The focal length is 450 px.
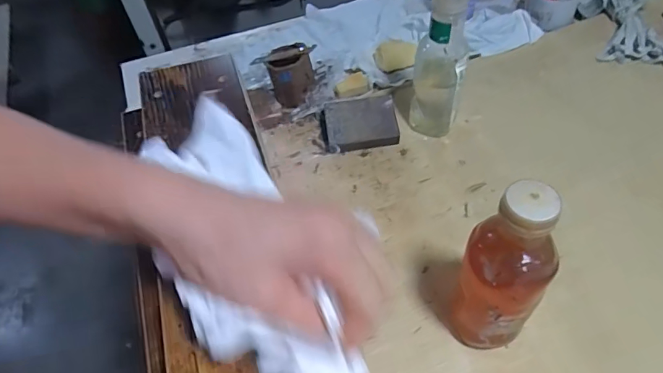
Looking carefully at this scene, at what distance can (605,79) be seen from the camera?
677mm

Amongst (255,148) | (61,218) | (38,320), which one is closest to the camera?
(61,218)

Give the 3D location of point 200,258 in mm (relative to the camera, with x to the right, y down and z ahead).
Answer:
(-63, 35, 218)

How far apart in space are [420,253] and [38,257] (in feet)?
5.660

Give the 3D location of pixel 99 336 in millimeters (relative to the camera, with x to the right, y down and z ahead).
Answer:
(-725, 470, 1416)

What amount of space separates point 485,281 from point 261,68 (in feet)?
1.762

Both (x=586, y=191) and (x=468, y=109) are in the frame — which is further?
(x=468, y=109)

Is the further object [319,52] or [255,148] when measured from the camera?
[319,52]

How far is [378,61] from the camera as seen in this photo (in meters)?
0.768

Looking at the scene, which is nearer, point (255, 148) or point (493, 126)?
point (255, 148)

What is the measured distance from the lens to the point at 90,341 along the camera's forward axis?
4.659 feet

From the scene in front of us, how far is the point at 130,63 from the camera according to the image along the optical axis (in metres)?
0.809

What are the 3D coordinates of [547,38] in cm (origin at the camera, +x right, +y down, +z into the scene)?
(36.2, -24.8, 74.8)

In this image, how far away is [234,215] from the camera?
22.1cm

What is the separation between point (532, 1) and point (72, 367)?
1.562 meters

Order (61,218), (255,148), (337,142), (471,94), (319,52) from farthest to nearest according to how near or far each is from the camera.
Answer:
(319,52) > (471,94) > (337,142) > (255,148) > (61,218)

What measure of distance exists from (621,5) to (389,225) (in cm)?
58.2

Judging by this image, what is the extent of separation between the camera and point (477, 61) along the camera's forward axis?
2.356 feet

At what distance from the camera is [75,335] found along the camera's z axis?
1.446m

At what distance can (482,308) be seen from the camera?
0.382m

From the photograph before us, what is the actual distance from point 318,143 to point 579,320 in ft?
1.268

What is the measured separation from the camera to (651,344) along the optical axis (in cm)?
43.9

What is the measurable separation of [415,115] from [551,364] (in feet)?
1.166
